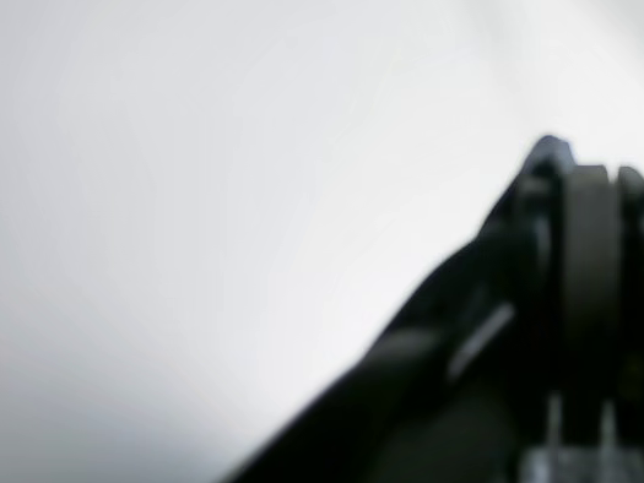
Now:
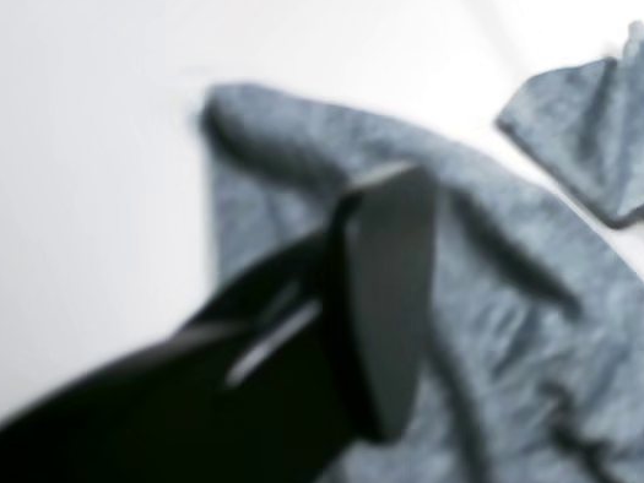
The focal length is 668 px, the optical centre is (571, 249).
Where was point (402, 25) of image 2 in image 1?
[440, 135]
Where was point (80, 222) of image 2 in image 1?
[65, 312]
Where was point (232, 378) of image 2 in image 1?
on the gripper
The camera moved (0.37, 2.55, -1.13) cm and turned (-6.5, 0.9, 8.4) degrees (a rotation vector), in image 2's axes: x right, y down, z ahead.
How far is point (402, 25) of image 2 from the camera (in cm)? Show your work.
Same point in image 1: (440, 135)
Lens distortion: small
Without the rotation = (440, 135) rotated by (6.5, -0.9, -8.4) degrees = (404, 77)
Disparity in y = 77 - 25 = 52 px
Pixels from centre = 77 - 249 = -172 px
Depth = (focal length × move down - pixels from centre × move ahead) / disparity = (668 × 2.55 - (-172) × (-1.13)) / 52 = (1703.4 - 194.36) / 52 = 1509.04 / 52 = 29.0 cm
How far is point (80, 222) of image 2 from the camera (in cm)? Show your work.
Same point in image 1: (65, 312)
Lens distortion: small
Without the rotation = (65, 312) rotated by (6.5, -0.9, -8.4) degrees = (63, 311)
Disparity in y = 311 - 222 = 89 px
Pixels from centre = 311 - 249 = 62 px
Depth = (focal length × move down - pixels from centre × move ahead) / disparity = (668 × 2.55 - 62 × (-1.13)) / 89 = (1703.4 - (-70.06)) / 89 = 1773.46 / 89 = 19.9 cm
